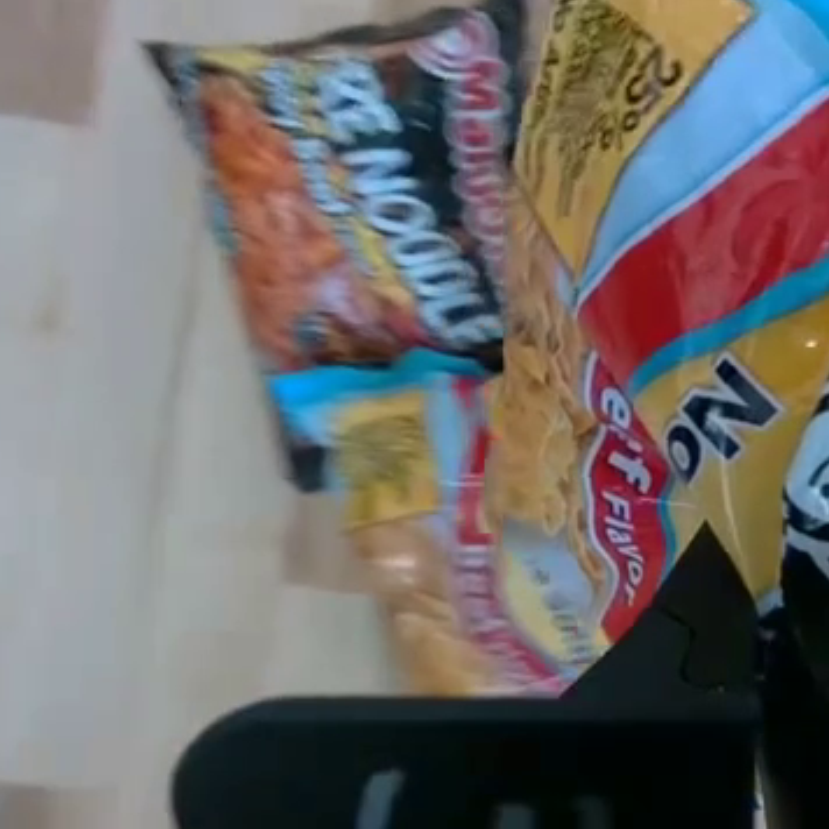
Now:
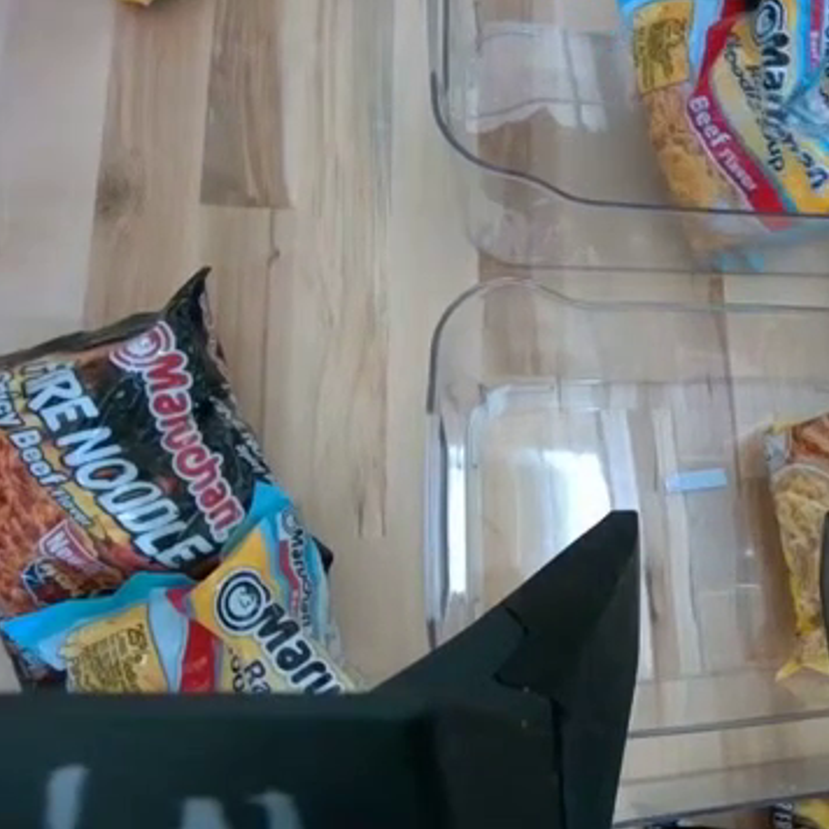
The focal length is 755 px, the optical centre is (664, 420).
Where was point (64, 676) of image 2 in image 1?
[323, 455]
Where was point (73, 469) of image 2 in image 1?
[359, 199]
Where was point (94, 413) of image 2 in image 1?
[392, 127]
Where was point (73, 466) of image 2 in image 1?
[360, 195]
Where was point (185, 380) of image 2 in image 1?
[498, 103]
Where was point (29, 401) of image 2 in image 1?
[315, 99]
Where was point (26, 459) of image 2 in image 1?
[307, 177]
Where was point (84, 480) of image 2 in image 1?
[371, 217]
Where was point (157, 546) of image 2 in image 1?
[446, 318]
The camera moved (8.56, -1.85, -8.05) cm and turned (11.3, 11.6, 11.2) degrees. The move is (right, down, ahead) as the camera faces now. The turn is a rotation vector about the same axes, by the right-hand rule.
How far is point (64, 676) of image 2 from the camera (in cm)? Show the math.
Same point in image 1: (323, 455)
Lens distortion: too large to triangulate
Depth ≈ 27.8 cm
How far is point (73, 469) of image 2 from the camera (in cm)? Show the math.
Same point in image 1: (359, 199)
Lens distortion: too large to triangulate
Depth ≈ 27.7 cm
